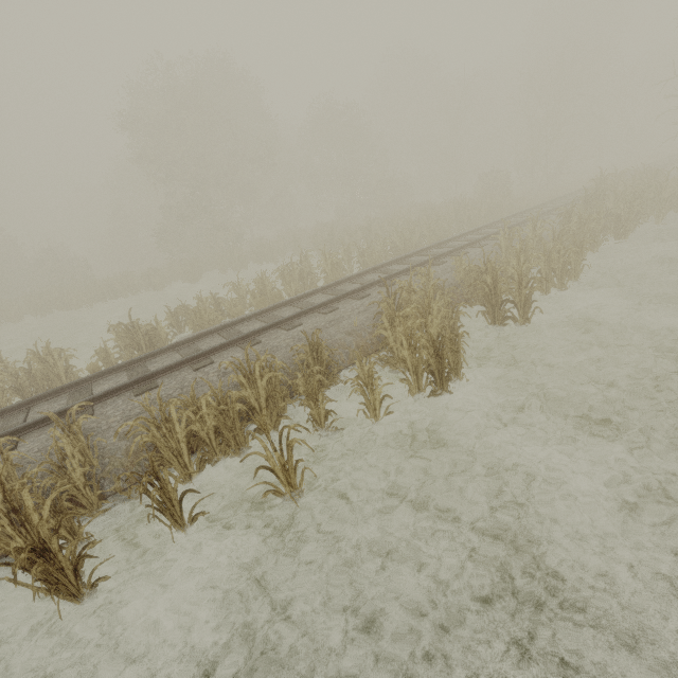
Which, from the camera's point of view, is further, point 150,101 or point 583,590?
point 150,101

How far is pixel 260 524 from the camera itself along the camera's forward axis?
15.8ft

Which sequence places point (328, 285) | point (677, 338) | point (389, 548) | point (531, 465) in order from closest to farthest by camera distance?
1. point (389, 548)
2. point (531, 465)
3. point (677, 338)
4. point (328, 285)

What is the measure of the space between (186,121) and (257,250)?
998cm

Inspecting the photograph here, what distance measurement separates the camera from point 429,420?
20.1ft

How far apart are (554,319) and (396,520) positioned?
22.5ft

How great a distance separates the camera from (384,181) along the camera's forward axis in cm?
2978

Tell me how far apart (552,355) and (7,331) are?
33295 mm

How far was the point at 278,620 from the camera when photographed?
11.9 feet

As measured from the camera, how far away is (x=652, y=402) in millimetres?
5336

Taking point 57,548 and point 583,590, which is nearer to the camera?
point 583,590

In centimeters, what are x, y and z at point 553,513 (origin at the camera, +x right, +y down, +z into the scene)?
(258, 209, 407)

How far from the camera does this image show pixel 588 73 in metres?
32.9

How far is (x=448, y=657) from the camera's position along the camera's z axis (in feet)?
10.1

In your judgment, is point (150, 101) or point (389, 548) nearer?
point (389, 548)

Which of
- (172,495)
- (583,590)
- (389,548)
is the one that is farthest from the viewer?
(172,495)

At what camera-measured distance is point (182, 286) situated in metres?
25.8

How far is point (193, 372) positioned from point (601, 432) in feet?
25.0

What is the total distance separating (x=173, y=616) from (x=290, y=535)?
153cm

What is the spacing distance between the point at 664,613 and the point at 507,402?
11.0 ft

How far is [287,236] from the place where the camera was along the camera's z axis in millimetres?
30062

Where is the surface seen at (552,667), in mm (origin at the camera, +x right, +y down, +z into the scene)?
(1801, 2774, 2859)

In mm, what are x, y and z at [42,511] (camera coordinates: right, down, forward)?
(-3434, 1997, 3932)
